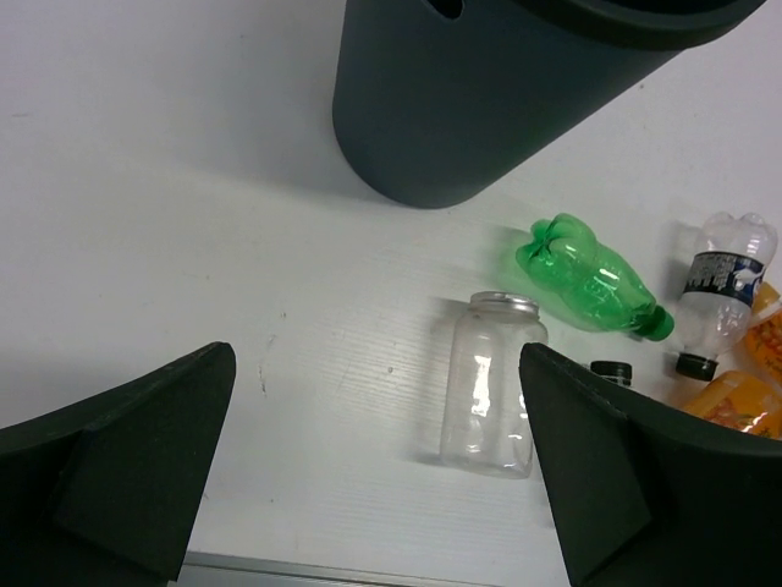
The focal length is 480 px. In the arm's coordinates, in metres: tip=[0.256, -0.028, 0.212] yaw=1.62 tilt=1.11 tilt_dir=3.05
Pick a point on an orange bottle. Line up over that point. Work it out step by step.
Orange bottle: at (737, 400)
Where the gripper would land: (311, 381)
Error right in the image ~ 0.336 m
Error up in the image ~ -0.017 m
Image right, in the arm's axes = (cos(yaw), sin(yaw)) = (cos(1.62), sin(1.62)) = (-0.049, 0.999)
Image up, in the arm's axes = (-sin(yaw), cos(yaw)) = (-0.999, -0.049)
Move = error right * image right + error up * image up = 0.336 * (-0.049, 0.999) + (-0.017) * (-0.999, -0.049) = (0.001, 0.336) m
New position = tip + move = (0.256, -0.028) + (0.001, 0.336) = (0.257, 0.308) m
Length of the move = sqrt(0.001**2 + 0.336**2) = 0.336 m
Lined up already (within 0.02 m)? 0.336 >= 0.02, so no
